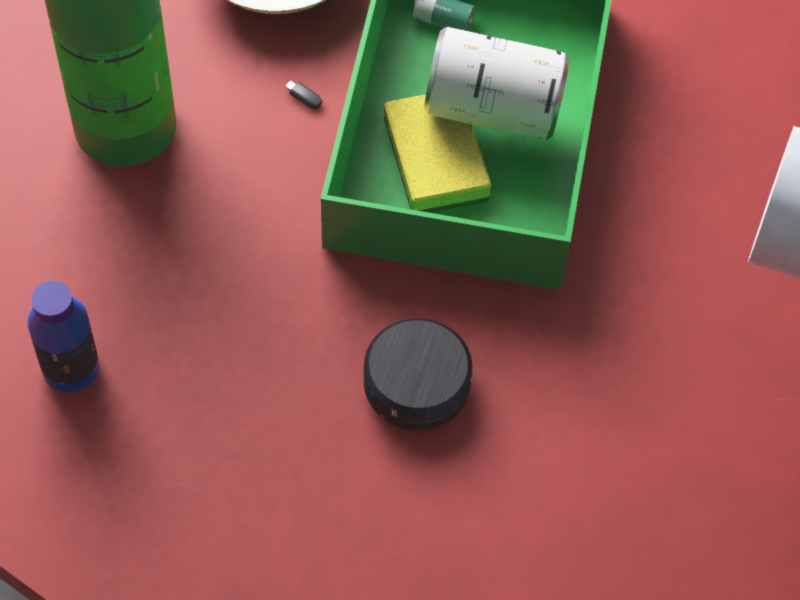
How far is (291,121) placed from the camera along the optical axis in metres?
1.600

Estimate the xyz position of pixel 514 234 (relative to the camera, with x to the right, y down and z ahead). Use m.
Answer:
(0.090, -0.052, 1.463)

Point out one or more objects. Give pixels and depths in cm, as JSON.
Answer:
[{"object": "can", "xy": [417, 374], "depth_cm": 144.0}, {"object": "bottle", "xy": [62, 338], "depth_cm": 139.5}]

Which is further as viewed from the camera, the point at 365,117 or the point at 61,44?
the point at 365,117

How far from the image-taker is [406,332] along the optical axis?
57.43 inches

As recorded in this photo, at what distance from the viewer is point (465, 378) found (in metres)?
1.440

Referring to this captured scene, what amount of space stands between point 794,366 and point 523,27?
396 millimetres

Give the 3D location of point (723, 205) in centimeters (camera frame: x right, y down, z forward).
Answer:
(27.3, -8.0, 156.7)

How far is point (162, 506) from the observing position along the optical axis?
55.82 inches

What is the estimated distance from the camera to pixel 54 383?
145.5 cm

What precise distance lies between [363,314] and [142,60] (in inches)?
10.57

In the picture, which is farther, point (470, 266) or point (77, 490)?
point (470, 266)

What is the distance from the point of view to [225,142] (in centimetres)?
158.8

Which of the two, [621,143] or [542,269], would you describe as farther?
[621,143]

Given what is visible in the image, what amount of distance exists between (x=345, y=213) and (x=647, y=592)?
37.9 cm

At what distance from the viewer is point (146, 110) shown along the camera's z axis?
151.9cm

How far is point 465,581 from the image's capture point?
1393 millimetres

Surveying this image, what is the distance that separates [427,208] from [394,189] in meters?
0.037
